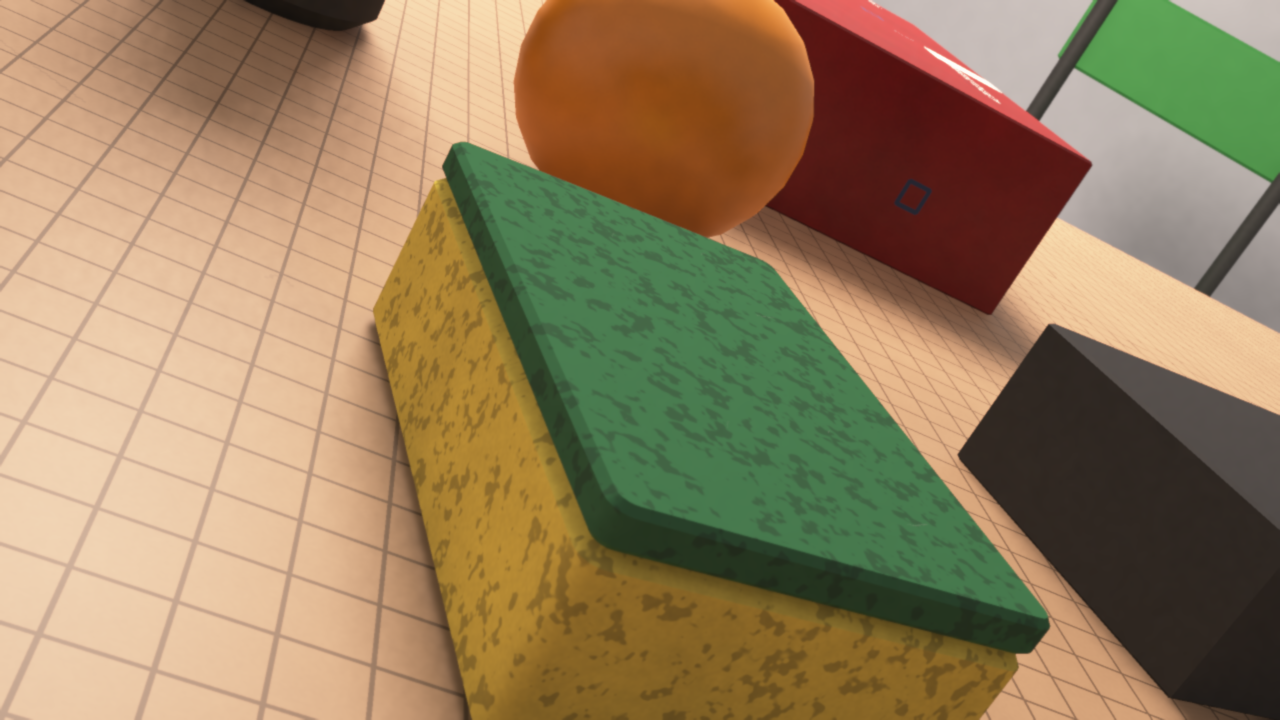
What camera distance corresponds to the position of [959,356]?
1.344ft

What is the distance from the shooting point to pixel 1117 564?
277 millimetres

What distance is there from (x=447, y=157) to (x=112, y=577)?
9.6 centimetres

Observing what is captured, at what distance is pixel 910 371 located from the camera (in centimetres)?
36.9

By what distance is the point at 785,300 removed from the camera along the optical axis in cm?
23.2

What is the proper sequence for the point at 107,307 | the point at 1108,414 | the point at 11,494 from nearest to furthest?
1. the point at 11,494
2. the point at 107,307
3. the point at 1108,414

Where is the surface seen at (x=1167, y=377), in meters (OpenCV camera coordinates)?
(0.126, 0.004, 0.321)

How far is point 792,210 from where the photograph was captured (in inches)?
17.92

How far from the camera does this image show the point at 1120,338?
57.4 cm

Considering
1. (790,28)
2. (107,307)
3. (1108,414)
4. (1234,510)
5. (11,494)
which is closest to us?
(11,494)

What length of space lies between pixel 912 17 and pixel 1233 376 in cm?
241.9

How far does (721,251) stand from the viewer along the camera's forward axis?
9.41 inches

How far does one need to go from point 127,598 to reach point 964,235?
0.370 meters

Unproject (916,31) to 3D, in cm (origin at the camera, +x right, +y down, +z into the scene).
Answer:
(12.6, -15.0, 61.4)

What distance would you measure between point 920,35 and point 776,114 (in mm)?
316

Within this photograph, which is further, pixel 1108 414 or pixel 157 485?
pixel 1108 414

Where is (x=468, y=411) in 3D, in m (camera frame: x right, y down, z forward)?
(-0.023, 0.007, 0.178)

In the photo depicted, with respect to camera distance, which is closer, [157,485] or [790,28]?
[157,485]

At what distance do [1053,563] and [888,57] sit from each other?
0.203 metres

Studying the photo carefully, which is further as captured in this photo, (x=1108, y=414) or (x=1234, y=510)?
(x=1108, y=414)

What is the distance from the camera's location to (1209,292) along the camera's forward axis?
2128mm

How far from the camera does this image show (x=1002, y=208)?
0.463 meters

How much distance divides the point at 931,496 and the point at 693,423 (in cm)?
4.0
